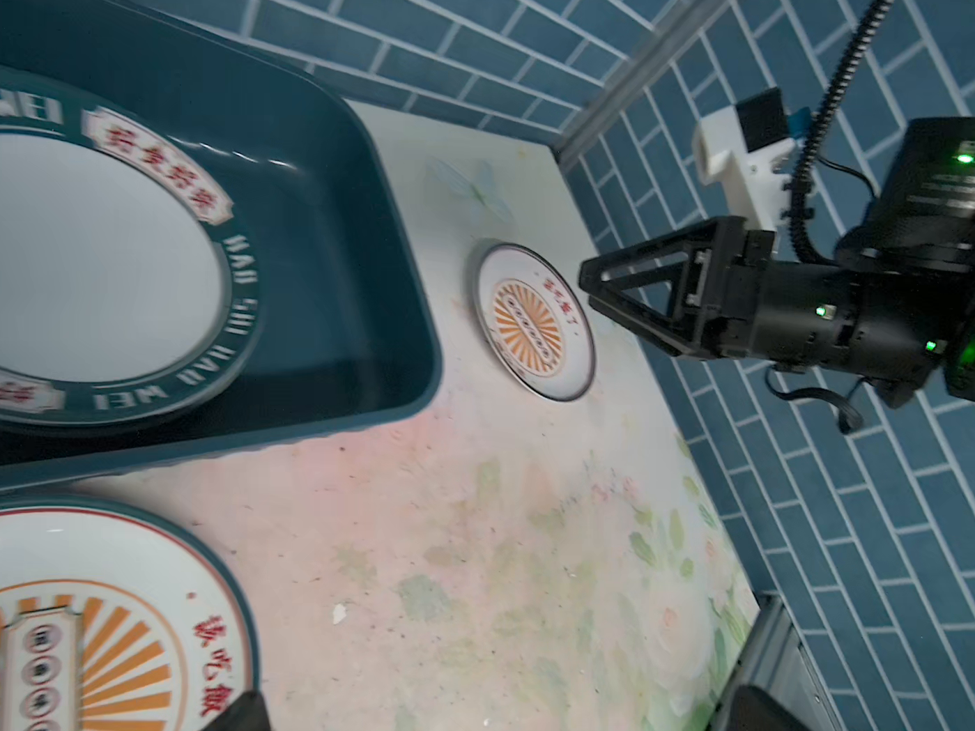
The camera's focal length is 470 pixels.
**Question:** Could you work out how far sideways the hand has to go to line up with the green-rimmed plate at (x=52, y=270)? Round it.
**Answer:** Left 0.23 m.

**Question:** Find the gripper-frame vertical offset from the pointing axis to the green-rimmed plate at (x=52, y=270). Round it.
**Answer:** Up 0.05 m.

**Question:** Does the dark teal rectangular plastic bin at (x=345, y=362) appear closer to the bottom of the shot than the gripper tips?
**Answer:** No.

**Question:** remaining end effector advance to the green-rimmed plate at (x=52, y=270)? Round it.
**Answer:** 0.20 m.

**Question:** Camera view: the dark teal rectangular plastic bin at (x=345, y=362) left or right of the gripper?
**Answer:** Left.

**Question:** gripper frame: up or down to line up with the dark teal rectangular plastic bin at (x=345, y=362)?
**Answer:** Down.

